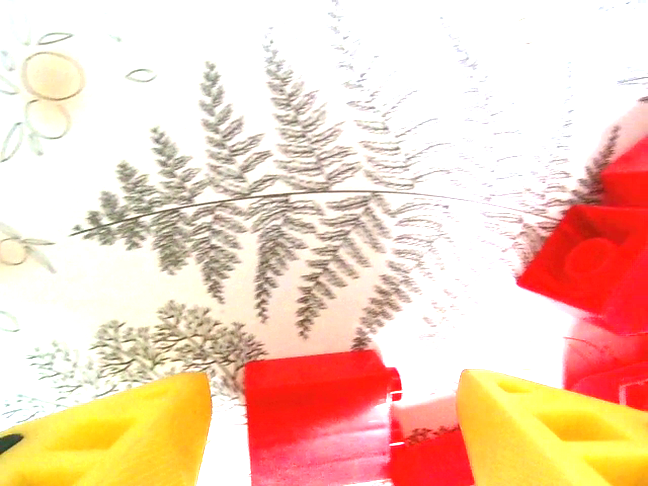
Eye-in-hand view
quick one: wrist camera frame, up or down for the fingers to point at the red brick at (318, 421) down
